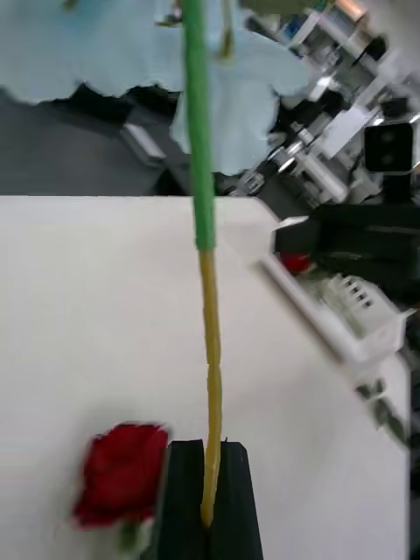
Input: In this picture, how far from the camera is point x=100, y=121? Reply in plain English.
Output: Point x=100, y=121 appears at a camera distance of 2637 millimetres.
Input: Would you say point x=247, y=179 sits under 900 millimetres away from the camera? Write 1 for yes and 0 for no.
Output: 0
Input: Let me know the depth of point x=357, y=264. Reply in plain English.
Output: The z-distance from the camera to point x=357, y=264 is 299 millimetres.
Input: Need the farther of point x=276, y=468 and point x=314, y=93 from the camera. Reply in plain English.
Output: Of point x=276, y=468 and point x=314, y=93, the more remote from the camera is point x=314, y=93.
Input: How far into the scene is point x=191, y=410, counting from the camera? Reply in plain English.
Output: Point x=191, y=410 appears at a camera distance of 415 millimetres.
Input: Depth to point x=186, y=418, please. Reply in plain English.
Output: The estimated depth of point x=186, y=418 from the camera is 403 millimetres.
